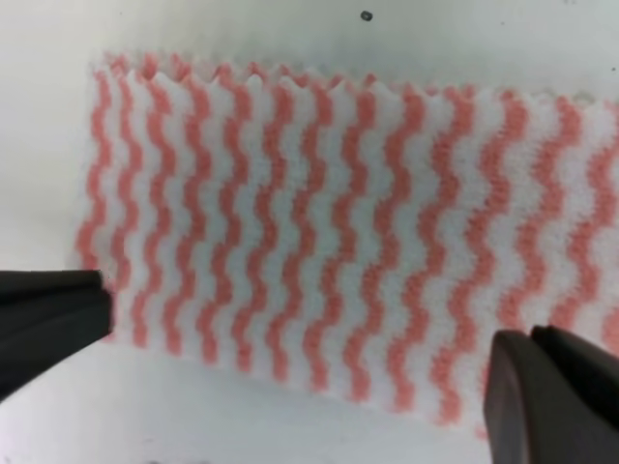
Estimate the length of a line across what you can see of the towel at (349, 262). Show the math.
Physical size: about 10.9 cm
Edges: (336, 396), (368, 75)
Apparent size = sqrt((368 - 336)^2 + (396 - 75)^2) = 323 px
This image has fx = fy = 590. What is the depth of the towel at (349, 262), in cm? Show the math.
Depth = focal length * physical size / apparent size = 590 * 10.9 / 323 = 19.9 cm
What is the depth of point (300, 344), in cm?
20.6
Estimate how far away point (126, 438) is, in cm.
23.5
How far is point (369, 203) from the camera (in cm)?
19.5
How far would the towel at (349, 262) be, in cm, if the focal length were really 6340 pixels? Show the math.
Depth = focal length * physical size / apparent size = 6340 * 10.9 / 323 = 214.0 cm
